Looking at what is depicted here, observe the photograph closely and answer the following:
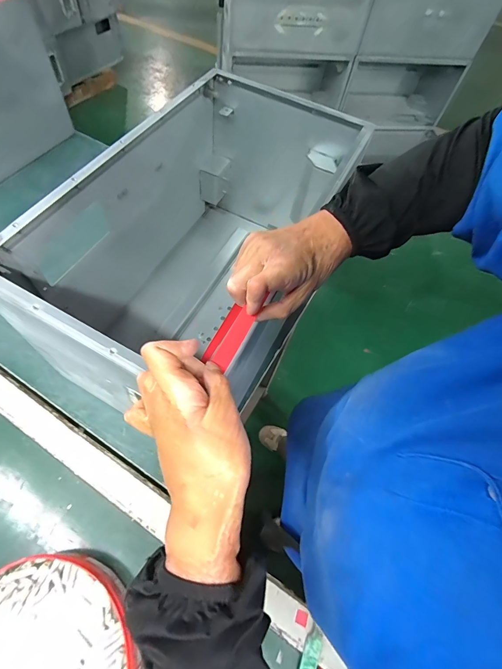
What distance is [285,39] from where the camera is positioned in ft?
4.13

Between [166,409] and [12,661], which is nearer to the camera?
[166,409]

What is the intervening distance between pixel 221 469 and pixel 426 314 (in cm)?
168.8

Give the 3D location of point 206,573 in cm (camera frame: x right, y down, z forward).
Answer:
(-2.7, 14.2, 21.5)

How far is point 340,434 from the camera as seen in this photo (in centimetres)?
31.9

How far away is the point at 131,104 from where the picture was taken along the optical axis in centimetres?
215.4

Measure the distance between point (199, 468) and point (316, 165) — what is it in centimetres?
56.4

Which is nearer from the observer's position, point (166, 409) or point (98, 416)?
point (166, 409)

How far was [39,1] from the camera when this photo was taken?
152.8 centimetres

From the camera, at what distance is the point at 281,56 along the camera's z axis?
4.473 ft

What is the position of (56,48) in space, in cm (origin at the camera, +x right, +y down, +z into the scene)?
(-104.0, -152.6, 169.9)

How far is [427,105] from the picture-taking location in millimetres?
1838

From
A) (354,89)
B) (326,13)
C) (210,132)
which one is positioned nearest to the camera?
(210,132)

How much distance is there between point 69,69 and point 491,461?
2.57 metres

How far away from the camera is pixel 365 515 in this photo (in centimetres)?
26.0

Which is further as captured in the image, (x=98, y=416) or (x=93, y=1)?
(x=93, y=1)

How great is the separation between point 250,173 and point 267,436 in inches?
36.18

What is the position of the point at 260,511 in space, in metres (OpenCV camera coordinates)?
(0.025, 0.547, 1.112)

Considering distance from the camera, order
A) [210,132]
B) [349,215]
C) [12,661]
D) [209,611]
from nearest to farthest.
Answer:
1. [209,611]
2. [349,215]
3. [12,661]
4. [210,132]

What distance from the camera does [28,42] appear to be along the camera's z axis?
0.72 metres

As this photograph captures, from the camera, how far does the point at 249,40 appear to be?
50.53 inches

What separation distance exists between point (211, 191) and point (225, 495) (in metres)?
0.66

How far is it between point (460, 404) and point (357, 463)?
92 millimetres
